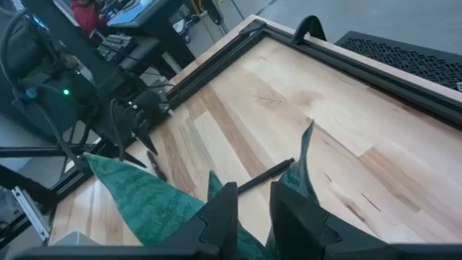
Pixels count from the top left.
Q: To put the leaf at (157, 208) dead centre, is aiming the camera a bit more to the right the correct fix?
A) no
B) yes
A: A
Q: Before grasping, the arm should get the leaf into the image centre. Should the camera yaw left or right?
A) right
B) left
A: B
